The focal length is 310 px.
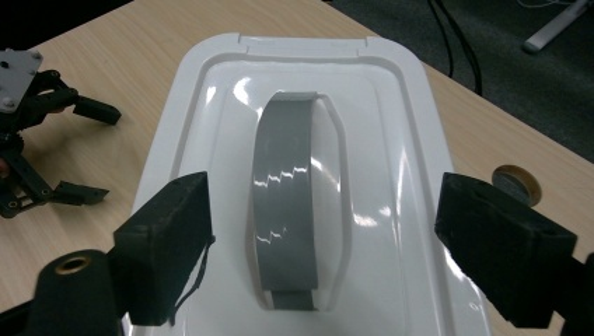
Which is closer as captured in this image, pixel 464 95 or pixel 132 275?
pixel 132 275

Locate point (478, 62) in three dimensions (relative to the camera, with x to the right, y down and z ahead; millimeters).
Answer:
(792, -459, 1316)

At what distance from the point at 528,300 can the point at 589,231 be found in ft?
1.055

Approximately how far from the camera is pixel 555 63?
1322mm

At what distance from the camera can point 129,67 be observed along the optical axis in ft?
1.263

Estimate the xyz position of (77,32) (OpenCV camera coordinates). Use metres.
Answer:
(-0.301, -0.186, 0.416)

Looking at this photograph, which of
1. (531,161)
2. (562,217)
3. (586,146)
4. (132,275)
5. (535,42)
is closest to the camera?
(132,275)

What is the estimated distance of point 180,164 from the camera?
186 millimetres

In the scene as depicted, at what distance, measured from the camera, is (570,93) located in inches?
48.86

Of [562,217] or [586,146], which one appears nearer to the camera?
[562,217]

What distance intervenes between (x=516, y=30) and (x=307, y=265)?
1.799m

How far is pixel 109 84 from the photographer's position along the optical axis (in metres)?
0.371

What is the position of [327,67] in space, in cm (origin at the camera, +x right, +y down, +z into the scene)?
(2.3, -7.4, 22.7)

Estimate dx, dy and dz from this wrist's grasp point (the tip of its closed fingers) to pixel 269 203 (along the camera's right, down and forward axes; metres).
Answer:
(-0.020, 0.009, 0.018)

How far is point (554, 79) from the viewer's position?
1.276 metres

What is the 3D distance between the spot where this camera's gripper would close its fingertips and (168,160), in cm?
10.7

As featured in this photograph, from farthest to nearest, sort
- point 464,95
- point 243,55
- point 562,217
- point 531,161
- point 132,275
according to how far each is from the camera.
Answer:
point 464,95, point 531,161, point 562,217, point 243,55, point 132,275

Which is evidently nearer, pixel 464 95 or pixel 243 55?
pixel 243 55

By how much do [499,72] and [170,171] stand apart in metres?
1.515

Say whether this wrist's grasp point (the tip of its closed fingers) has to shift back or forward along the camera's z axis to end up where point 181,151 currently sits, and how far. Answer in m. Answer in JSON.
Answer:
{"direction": "forward", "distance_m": 0.075}

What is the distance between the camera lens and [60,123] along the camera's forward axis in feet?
1.119

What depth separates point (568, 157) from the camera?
1.091 feet

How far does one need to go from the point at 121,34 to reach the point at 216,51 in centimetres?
28.6

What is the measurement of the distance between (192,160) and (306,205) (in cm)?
9.5

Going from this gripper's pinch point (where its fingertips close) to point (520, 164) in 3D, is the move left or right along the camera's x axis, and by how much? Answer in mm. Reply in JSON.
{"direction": "right", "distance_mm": 234}

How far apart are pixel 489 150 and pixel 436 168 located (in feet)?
0.661

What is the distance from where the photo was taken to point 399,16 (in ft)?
4.791
